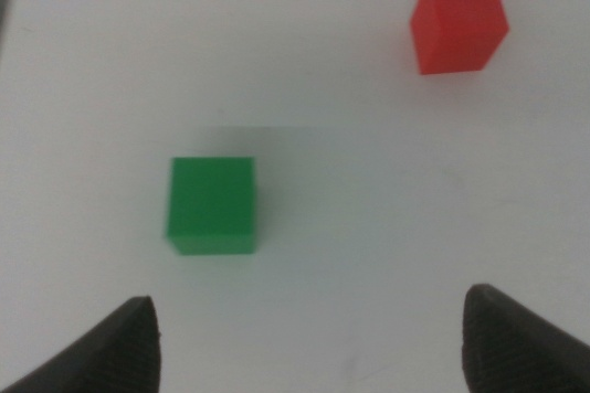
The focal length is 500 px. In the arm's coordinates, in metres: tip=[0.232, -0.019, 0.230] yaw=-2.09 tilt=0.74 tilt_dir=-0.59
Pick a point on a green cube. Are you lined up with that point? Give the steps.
Green cube: pixel (212, 198)
Where the gripper would land, going straight down: (295, 360)
Error right in the picture: about -0.048 m
Error up in the picture: about 0.090 m
Picture right, in the arm's axes = (cos(yaw), sin(yaw)) = (cos(-2.09), sin(-2.09)) = (-0.496, -0.868)
Picture up, in the arm's axes = (-sin(yaw), cos(yaw)) = (0.868, -0.496)
Move = error right * picture right + error up * picture up = -0.048 * (-0.496, -0.868) + 0.090 * (0.868, -0.496) = (0.102, -0.003) m
Target = tip + move = (0.232, -0.019) + (0.102, -0.003) = (0.334, -0.022) m
Length of the move = sqrt(0.102^2 + (-0.003)^2) = 0.102 m
Lined up (within 0.02 m)? 0.102 >= 0.02, so no
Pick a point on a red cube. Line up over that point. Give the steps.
Red cube: pixel (460, 27)
Where the gripper would land, going straight down: (295, 360)
Error right in the picture: about 0.118 m
Error up in the picture: about 0.213 m
Picture right, in the arm's axes = (cos(yaw), sin(yaw)) = (cos(-2.09), sin(-2.09)) = (-0.496, -0.868)
Picture up, in the arm's axes = (-sin(yaw), cos(yaw)) = (0.868, -0.496)
Move = error right * picture right + error up * picture up = 0.118 * (-0.496, -0.868) + 0.213 * (0.868, -0.496) = (0.126, -0.208) m
Target = tip + move = (0.232, -0.019) + (0.126, -0.208) = (0.358, -0.227) m
Length of the move = sqrt(0.126^2 + (-0.208)^2) = 0.243 m
Lined up before moving (within 0.02 m)? 0.243 >= 0.02, so no
